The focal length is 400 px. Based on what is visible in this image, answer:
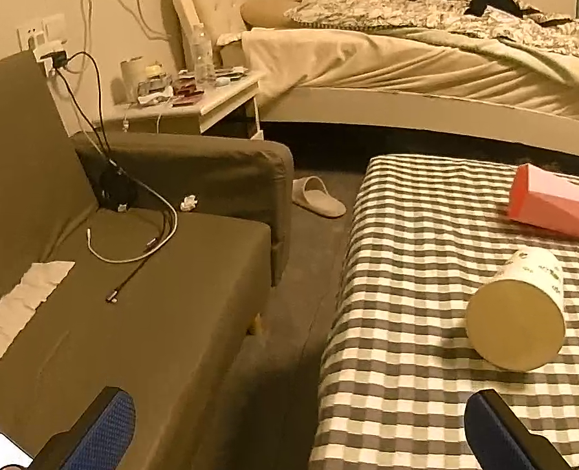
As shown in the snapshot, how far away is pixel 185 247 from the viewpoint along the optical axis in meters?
0.740

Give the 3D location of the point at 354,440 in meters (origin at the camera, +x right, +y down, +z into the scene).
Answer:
(0.038, 0.119, 0.208)

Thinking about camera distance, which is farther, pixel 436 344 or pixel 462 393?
pixel 436 344

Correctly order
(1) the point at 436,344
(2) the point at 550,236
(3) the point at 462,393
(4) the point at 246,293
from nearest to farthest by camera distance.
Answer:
1. (3) the point at 462,393
2. (1) the point at 436,344
3. (2) the point at 550,236
4. (4) the point at 246,293

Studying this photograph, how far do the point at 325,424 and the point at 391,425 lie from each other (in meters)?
0.041

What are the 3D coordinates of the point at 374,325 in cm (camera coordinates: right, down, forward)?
(6.2, 6.5, 28.0)

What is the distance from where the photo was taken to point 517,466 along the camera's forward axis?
0.223ft

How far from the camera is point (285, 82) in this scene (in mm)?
1405

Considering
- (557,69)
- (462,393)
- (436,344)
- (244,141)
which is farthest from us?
(557,69)

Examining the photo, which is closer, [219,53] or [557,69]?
[557,69]

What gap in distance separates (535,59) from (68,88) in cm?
148.5

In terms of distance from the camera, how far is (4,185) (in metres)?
0.665

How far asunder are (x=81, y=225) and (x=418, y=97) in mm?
1137

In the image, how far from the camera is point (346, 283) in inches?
13.24

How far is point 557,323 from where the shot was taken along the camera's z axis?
0.202 m

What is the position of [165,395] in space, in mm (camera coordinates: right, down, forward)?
(-165, 209, 477)

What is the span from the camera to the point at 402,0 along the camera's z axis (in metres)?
1.734

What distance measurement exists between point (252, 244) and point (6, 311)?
1.653 ft

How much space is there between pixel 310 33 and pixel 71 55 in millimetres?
849

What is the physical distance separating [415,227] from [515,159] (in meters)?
1.404

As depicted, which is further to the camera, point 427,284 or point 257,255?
point 257,255

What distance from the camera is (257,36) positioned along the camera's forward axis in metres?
1.394

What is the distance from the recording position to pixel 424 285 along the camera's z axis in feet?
1.031
